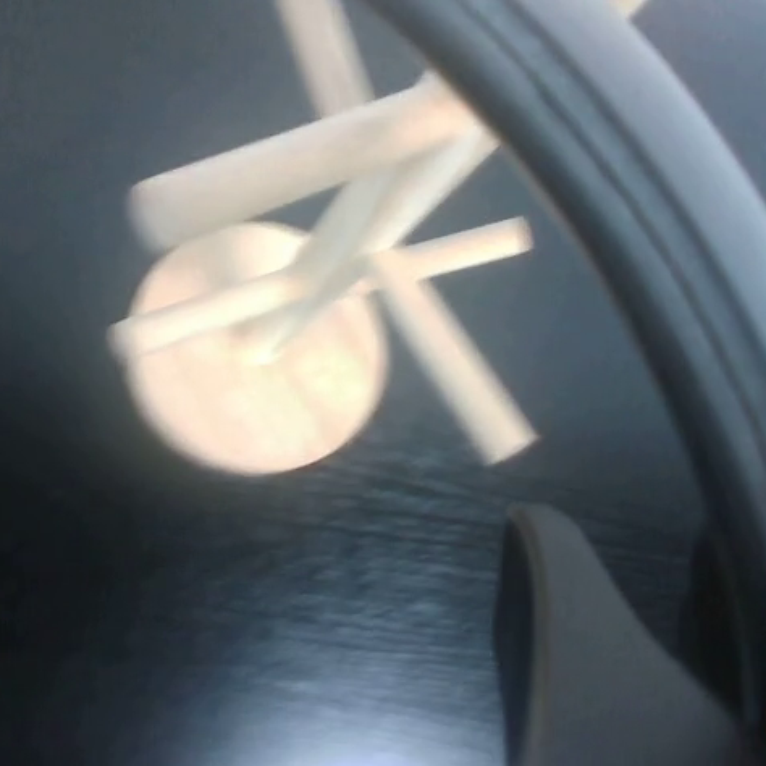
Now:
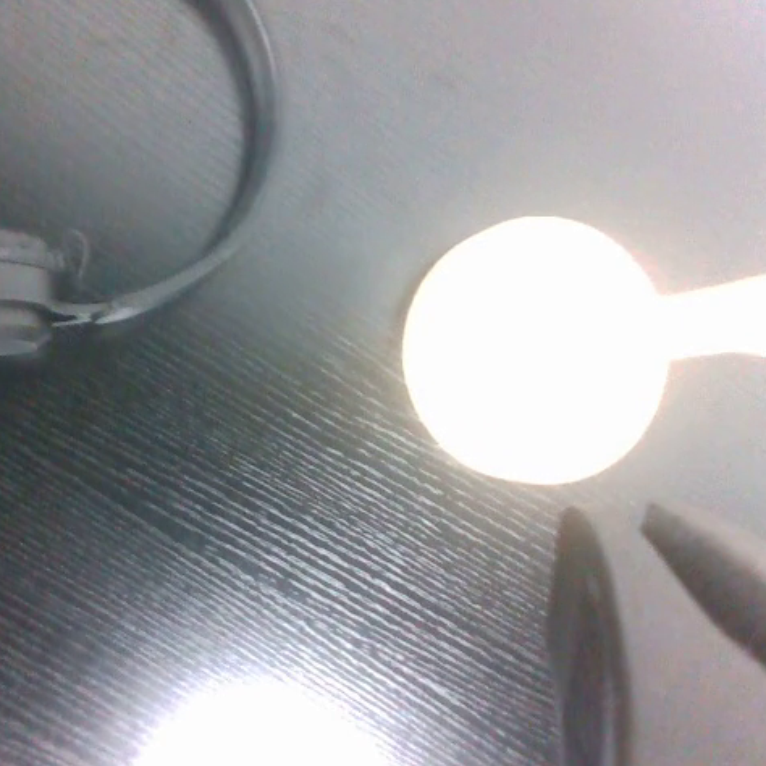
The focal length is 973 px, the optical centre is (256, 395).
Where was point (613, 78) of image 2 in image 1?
[303, 74]
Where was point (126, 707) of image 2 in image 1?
out of view
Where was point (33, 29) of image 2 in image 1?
out of view
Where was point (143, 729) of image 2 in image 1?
out of view
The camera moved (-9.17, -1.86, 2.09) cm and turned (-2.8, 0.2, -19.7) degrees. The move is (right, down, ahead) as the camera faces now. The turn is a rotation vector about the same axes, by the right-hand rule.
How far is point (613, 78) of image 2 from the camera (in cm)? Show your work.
Match in image 1: (303, 74)
Lens distortion: small
Without the rotation = (303, 74) rotated by (2.8, -0.2, 19.7) degrees = (416, 56)
Shift in x = 416 - 613 = -197 px
Pixels from centre = 416 - 256 = 160 px
Depth = (focal length · move right - pixels from centre · move ahead) / shift = (973 · (-9.17) - 160 · 2.09) / (-197) = (-8922.41 - 334.4) / (-197) = -9256.81 / (-197) = 47.0 cm
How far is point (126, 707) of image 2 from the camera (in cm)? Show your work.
Match in image 1: out of view, so can't triangulate
Estimated depth ≈ 39.9 cm
